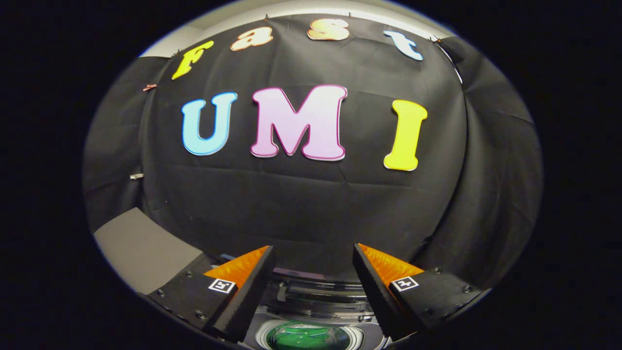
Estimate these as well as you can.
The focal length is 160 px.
(1) Tell me how far into the scene pixel (x=420, y=165) sits, measured from the camera. Use a full sentence.
Solution: The distance between the lens and pixel (x=420, y=165) is 57.7 cm.
(2) how far away is pixel (x=366, y=210) from the camera in this shot
Use a full sentence.
Solution: Along the camera's viewing axis, pixel (x=366, y=210) is 64.0 cm out.
(3) Could you estimate how far pixel (x=406, y=156) is from the camera? Use a full sentence.
Solution: In this image, the depth of pixel (x=406, y=156) is roughly 56.9 cm.
(4) From the camera, how far is pixel (x=325, y=131)? Use a full sentence.
Solution: Seen from the camera, pixel (x=325, y=131) lies at a depth of 55.5 cm.
(5) Could you estimate how far pixel (x=378, y=82) is from the camera? Use a full sentence.
Solution: In camera coordinates, pixel (x=378, y=82) has a depth of 48.4 cm.
(6) Report the depth value at pixel (x=245, y=247). Use a full sentence.
Solution: Seen from the camera, pixel (x=245, y=247) lies at a depth of 73.7 cm.
